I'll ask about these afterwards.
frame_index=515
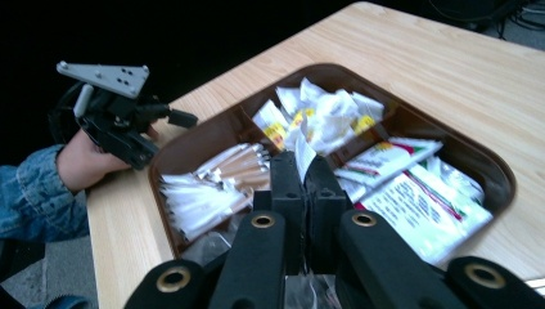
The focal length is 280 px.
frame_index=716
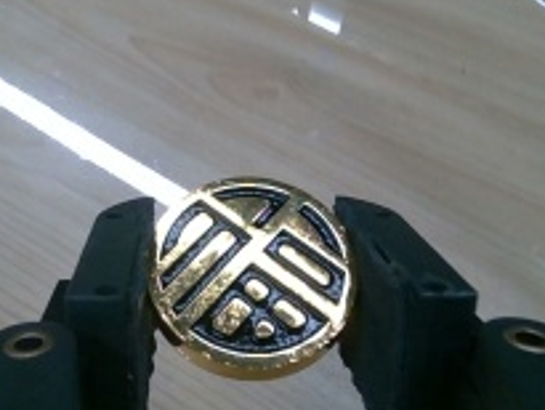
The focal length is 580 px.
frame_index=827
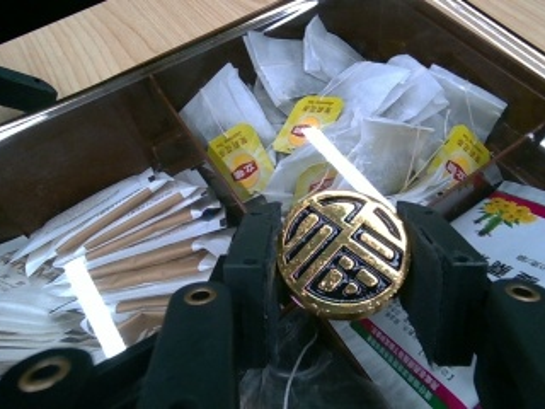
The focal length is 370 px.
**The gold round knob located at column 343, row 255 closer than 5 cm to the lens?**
No.

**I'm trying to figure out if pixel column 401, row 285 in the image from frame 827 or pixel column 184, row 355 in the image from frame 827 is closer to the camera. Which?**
Pixel column 184, row 355 in the image from frame 827.

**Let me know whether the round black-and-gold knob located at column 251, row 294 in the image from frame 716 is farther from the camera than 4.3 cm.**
Yes.

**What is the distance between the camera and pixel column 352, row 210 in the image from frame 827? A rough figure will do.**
9 cm.

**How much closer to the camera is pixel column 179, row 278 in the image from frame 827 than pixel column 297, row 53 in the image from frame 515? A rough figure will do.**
36 cm.

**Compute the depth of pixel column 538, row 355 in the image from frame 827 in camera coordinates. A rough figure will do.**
5 cm.

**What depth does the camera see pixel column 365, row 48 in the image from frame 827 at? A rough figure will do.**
21 cm.

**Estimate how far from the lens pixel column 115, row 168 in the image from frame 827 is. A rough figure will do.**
20 cm.

